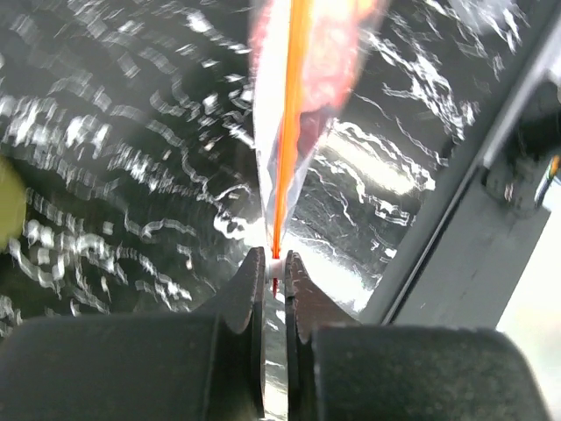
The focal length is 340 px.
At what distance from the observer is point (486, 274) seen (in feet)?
1.40

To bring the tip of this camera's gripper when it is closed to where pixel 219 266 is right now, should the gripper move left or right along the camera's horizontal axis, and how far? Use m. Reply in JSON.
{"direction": "left", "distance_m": 0.067}

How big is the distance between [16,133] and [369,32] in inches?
17.24

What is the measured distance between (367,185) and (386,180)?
0.084 feet

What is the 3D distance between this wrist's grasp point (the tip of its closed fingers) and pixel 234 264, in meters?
0.24

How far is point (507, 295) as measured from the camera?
42.9 cm

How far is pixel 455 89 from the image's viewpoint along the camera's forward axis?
0.46m

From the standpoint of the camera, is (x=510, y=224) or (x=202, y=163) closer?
(x=202, y=163)

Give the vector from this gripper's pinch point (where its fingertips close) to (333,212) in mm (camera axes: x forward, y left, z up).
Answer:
(261, -64, 21)

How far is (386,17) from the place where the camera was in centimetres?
45.5

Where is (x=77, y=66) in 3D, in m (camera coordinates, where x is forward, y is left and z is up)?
(0.383, 0.231, 0.167)

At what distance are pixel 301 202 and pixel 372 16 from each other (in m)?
0.27

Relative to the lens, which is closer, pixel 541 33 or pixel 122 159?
pixel 122 159

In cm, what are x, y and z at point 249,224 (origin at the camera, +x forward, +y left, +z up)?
(39.2, 3.7, -1.2)

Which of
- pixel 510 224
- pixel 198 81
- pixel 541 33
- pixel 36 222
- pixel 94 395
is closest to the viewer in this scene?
pixel 94 395

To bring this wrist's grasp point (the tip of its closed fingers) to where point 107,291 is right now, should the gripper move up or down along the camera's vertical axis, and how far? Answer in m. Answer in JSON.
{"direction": "down", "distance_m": 0.063}

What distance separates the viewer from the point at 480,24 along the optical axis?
477 mm

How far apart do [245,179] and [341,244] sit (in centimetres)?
13.6

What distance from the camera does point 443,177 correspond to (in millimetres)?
440

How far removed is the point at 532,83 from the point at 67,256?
63.3 centimetres

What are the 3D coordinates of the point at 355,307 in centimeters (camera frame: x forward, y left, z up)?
(8.5, -1.8, -2.3)

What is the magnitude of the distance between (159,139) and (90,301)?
19.0 centimetres

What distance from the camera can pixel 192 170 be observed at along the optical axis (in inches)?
15.32

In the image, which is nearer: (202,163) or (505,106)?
(202,163)

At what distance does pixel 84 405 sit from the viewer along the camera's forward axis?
0.095 ft

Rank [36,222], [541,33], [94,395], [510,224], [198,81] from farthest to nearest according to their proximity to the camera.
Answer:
[541,33] > [510,224] > [198,81] > [36,222] > [94,395]

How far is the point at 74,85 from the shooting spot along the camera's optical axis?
1.246ft
